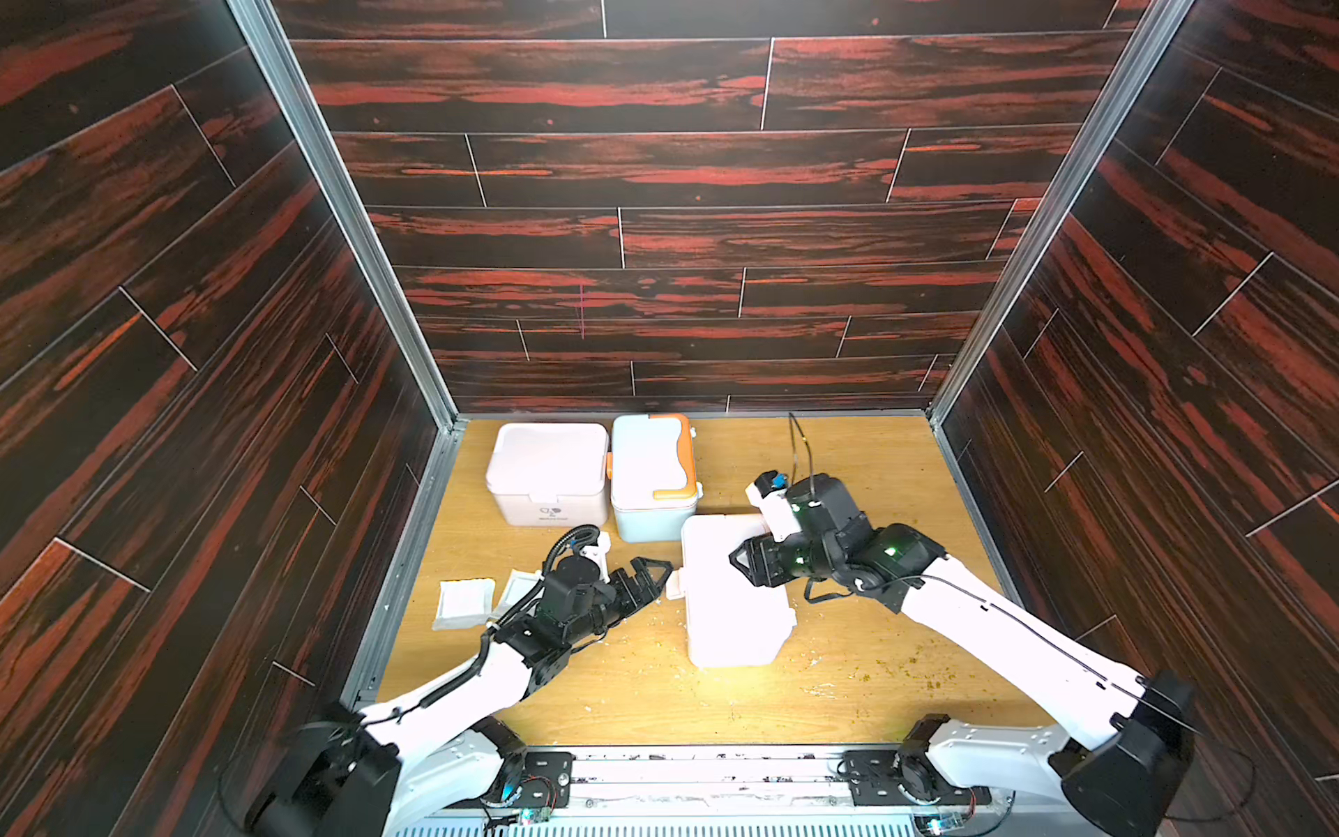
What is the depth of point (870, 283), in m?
0.975
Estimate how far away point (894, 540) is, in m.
0.538
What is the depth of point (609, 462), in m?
0.959
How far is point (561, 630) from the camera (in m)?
0.641
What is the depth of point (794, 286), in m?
0.986
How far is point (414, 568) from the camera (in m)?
0.995
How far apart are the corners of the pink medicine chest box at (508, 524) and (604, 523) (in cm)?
19.1
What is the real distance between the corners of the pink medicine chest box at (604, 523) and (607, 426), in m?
0.191
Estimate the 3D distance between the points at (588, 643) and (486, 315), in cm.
68.0
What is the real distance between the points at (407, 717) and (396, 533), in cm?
67.2
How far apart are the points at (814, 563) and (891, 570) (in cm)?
11.6
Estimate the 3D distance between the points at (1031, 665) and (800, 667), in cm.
45.9
